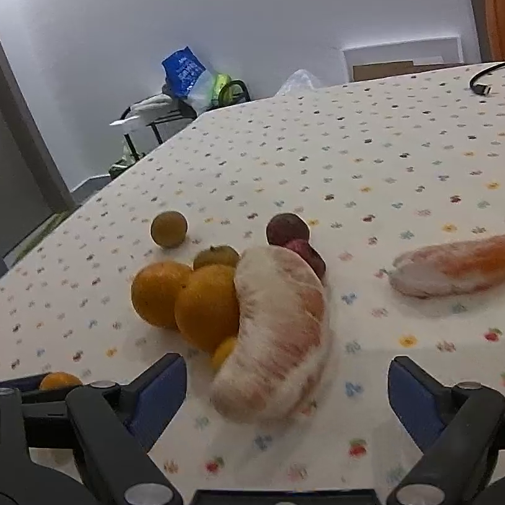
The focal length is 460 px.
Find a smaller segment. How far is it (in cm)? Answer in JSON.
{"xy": [459, 264], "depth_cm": 20.0}
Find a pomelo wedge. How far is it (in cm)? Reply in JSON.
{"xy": [276, 336], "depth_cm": 18.5}
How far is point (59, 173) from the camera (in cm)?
265.1
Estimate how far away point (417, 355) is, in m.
0.188
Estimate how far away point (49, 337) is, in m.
0.282
